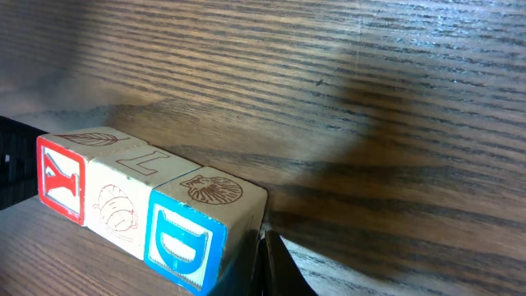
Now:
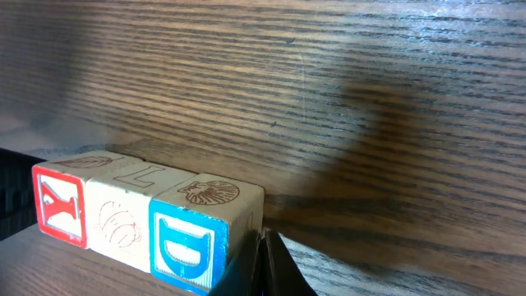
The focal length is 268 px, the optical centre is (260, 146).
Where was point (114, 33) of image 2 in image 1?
out of view
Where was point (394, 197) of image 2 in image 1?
moved
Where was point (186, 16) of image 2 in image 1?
out of view
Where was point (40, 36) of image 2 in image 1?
out of view
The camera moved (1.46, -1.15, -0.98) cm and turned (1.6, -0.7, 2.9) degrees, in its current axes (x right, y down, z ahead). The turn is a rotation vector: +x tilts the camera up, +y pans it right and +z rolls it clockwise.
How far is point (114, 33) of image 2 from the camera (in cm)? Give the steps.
Same point in image 1: out of view, so can't triangulate
Depth by eye ~ 12.1 cm
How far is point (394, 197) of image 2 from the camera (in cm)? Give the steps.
Same point in image 1: it moved, so can't triangulate
Depth by eye ~ 8.6 cm
